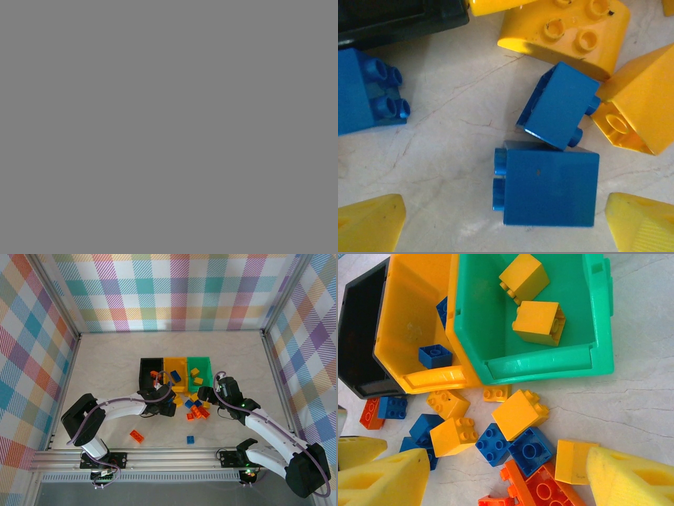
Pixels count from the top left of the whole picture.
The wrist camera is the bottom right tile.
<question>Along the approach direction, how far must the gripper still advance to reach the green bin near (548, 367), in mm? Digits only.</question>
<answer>95</answer>
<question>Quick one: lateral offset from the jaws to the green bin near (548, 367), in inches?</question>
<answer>1.4 right</answer>
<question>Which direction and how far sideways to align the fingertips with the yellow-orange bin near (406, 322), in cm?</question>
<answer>12.9 left</answer>
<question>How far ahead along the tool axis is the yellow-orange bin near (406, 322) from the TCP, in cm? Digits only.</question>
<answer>20.5</answer>
